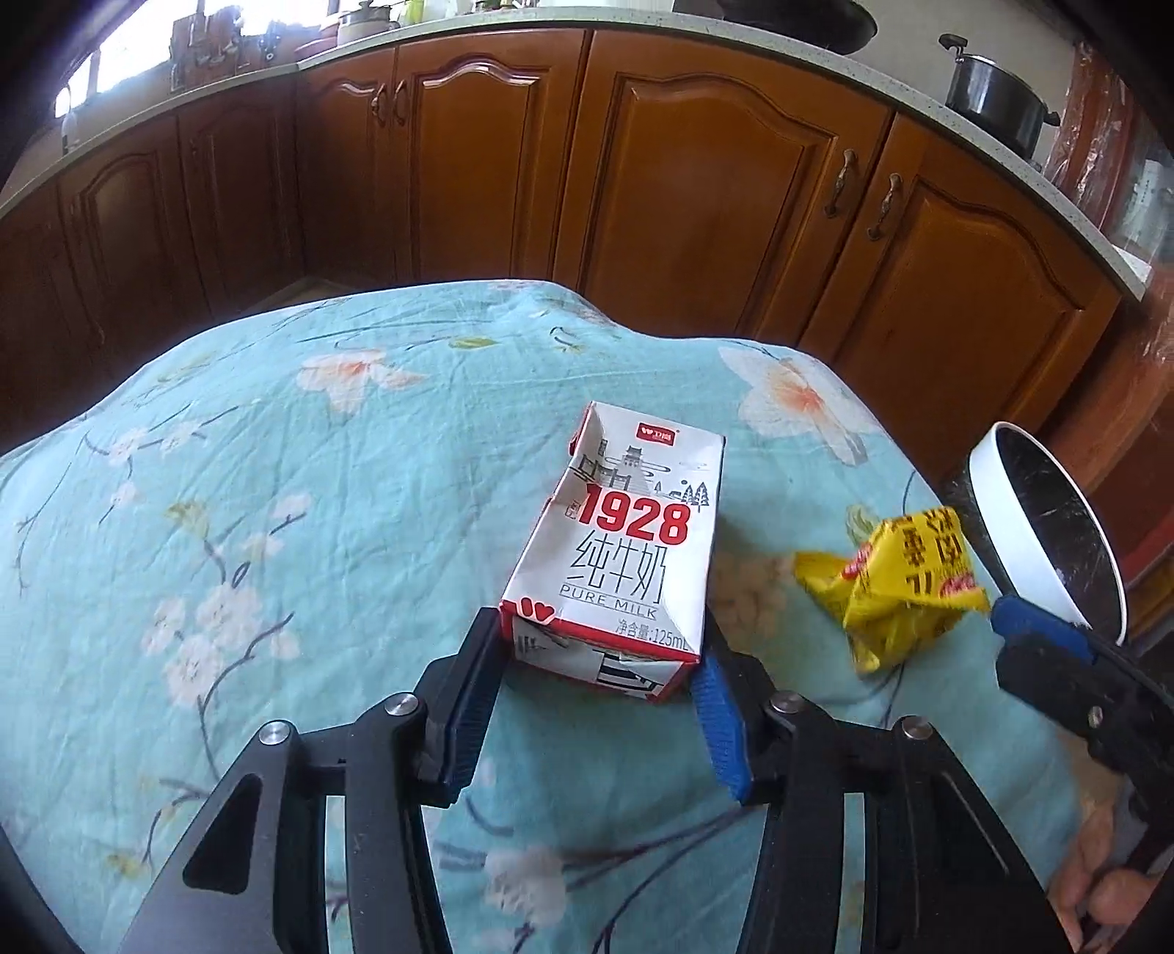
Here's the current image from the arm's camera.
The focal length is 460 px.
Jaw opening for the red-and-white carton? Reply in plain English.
A grasp on the red-and-white carton requires a jaw opening of about 5 centimeters.

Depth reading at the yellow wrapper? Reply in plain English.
Along the camera's viewing axis, the yellow wrapper is 12 centimeters out.

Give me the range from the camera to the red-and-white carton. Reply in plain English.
The distance from the camera to the red-and-white carton is 11 centimeters.

